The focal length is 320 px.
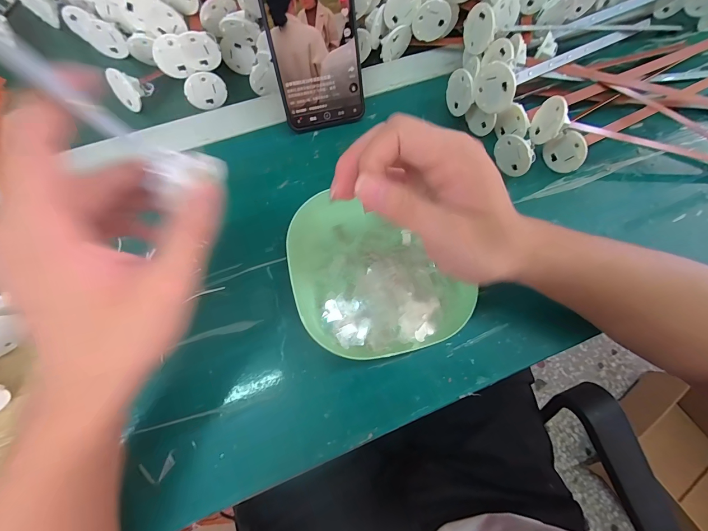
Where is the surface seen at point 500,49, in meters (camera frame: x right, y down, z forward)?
(0.129, -0.191, 0.278)

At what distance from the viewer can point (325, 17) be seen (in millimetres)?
263

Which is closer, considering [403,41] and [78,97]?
[78,97]

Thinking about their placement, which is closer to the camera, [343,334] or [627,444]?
[343,334]

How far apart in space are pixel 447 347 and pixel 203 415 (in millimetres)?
198

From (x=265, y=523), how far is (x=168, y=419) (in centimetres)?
30.6

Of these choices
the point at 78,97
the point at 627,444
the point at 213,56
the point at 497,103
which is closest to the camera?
the point at 78,97

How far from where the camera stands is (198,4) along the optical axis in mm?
291

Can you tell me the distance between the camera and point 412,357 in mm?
259

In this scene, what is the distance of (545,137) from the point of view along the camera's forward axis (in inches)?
10.94

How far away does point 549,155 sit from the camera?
309 mm

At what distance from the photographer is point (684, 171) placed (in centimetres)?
32.3

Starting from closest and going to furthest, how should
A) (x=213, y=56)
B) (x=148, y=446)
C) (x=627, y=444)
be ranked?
1. (x=148, y=446)
2. (x=213, y=56)
3. (x=627, y=444)

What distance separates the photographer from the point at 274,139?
0.316 m

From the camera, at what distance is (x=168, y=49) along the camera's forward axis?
0.296 m

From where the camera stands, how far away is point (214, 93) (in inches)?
12.67

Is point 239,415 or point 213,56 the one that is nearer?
point 239,415

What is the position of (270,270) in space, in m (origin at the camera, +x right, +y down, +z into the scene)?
(-0.073, 0.004, 0.275)

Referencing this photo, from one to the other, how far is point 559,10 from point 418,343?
0.357 meters

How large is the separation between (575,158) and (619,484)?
0.389 m

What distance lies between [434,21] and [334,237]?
249mm

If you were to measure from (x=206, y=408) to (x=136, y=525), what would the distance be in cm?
8.0

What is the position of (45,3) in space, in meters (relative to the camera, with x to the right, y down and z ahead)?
(-0.305, -0.259, 0.312)
